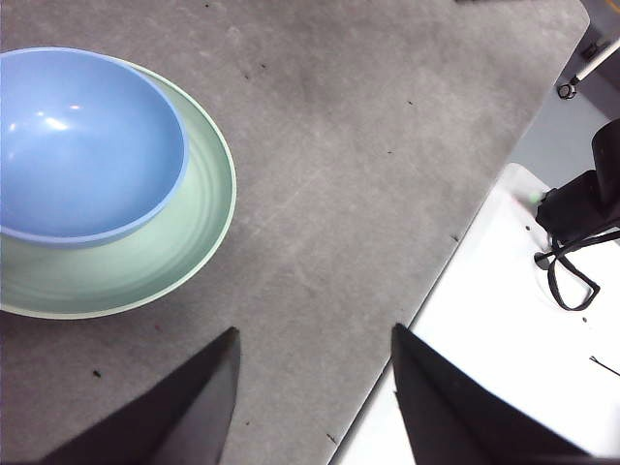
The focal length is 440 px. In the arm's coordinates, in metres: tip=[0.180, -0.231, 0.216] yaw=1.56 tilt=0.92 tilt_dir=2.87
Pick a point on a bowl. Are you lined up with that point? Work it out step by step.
Bowl: at (95, 150)
Spot straight below the gripper: (222, 424)
Offset right in the image ≈ -0.105 m
Offset up in the image ≈ 0.152 m
Image right, in the arm's axes = (cos(yaw), sin(yaw)) = (cos(1.56), sin(1.56)) = (0.011, 1.000)
Image up, in the arm's axes = (-sin(yaw), cos(yaw)) = (-1.000, 0.011)
Move = offset right × image right + offset up × image up = -0.105 × (0.011, 1.000) + 0.152 × (-1.000, 0.011) = (-0.153, -0.103) m
Goal = tip + move = (0.180, -0.231) + (-0.153, -0.103) = (0.027, -0.334) m
Distance to move = √((-0.153)² + (-0.103)²) = 0.184 m
Lined up (within 0.02 m)? 0.184 ≥ 0.02, so no
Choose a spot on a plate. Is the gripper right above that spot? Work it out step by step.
Plate: at (110, 278)
Spot straight below the gripper: (222, 424)
Offset right in the image ≈ -0.080 m
Offset up in the image ≈ 0.073 m
Image right, in the arm's axes = (cos(yaw), sin(yaw)) = (cos(1.56), sin(1.56)) = (0.011, 1.000)
Image up, in the arm's axes = (-sin(yaw), cos(yaw)) = (-1.000, 0.011)
Move = offset right × image right + offset up × image up = -0.080 × (0.011, 1.000) + 0.073 × (-1.000, 0.011) = (-0.074, -0.079) m
Goal = tip + move = (0.180, -0.231) + (-0.074, -0.079) = (0.106, -0.310) m
Distance to move = √((-0.074)² + (-0.079)²) = 0.108 m
Lined up (within 0.02 m)? 0.108 ≥ 0.02, so no
